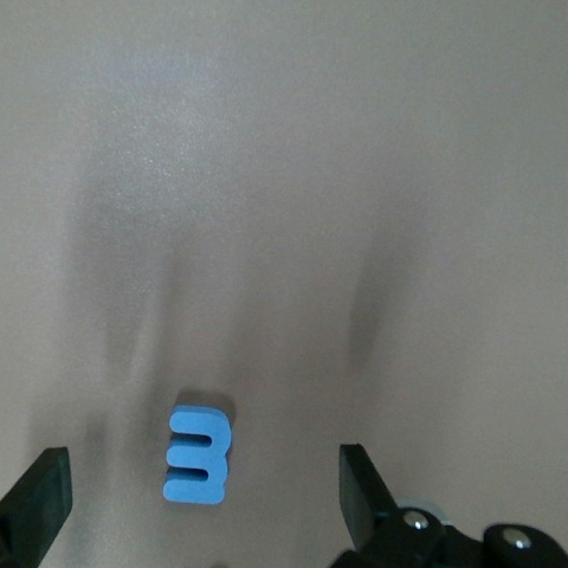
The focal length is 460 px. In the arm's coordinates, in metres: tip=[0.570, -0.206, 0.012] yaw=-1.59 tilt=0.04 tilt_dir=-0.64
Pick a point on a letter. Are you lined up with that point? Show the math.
Letter: at (200, 456)
Going straight down, the gripper lands at: (206, 440)
Gap right in the image ≈ -0.003 m
Gap up in the image ≈ -0.006 m
Image right, in the arm's axes = (cos(yaw), sin(yaw)) = (cos(-1.59), sin(-1.59)) = (-0.019, -1.000)
Image up, in the arm's axes = (-sin(yaw), cos(yaw)) = (1.000, -0.019)
Move = gap right × image right + gap up × image up = -0.003 × (-0.019, -1.000) + (-0.006) × (1.000, -0.019) = (-0.006, 0.003) m
Goal = tip + move = (0.570, -0.206) + (-0.006, 0.003) = (0.564, -0.203) m
Distance to move = √((-0.006)² + 0.003²) = 0.007 m
Lined up (within 0.02 m)? 0.007 < 0.02, so yes
